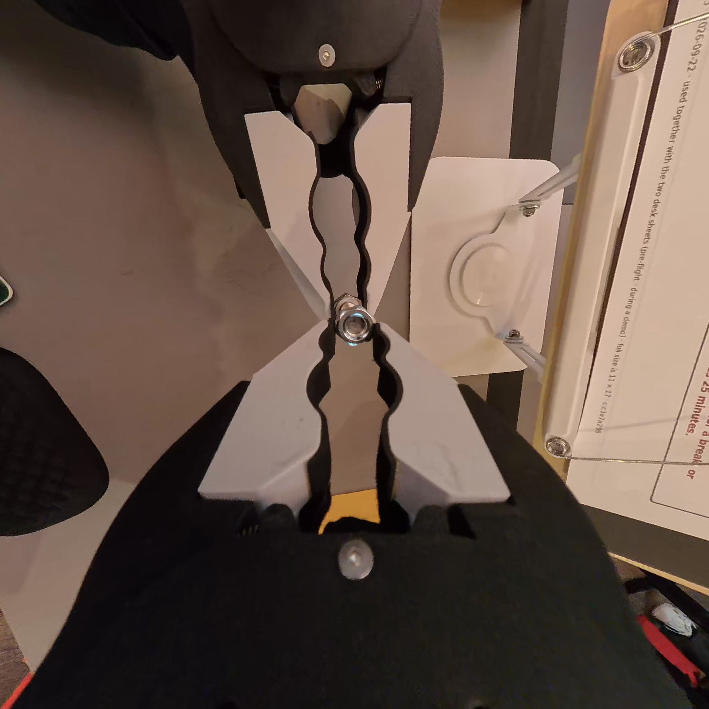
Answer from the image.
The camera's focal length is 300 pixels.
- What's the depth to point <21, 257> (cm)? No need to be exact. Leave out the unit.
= 25
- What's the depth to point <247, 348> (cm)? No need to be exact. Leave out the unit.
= 31
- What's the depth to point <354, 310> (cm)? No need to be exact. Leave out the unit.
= 13
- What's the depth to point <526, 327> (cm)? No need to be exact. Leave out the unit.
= 35
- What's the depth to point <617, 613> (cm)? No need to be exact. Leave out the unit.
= 5
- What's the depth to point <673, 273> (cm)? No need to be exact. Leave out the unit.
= 15
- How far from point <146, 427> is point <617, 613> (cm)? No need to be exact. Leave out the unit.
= 37
